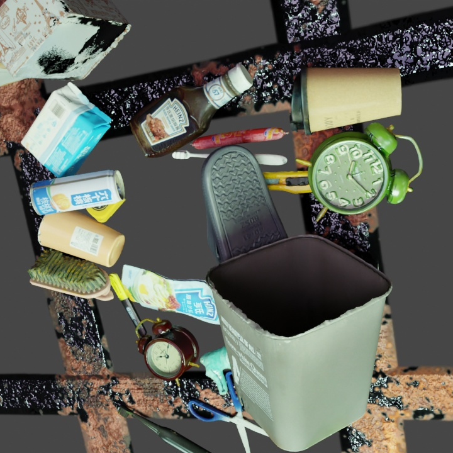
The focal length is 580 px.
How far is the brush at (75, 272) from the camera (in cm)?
98.1
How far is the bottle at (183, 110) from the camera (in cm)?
85.2
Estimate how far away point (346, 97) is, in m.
0.72
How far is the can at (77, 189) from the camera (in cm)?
90.2
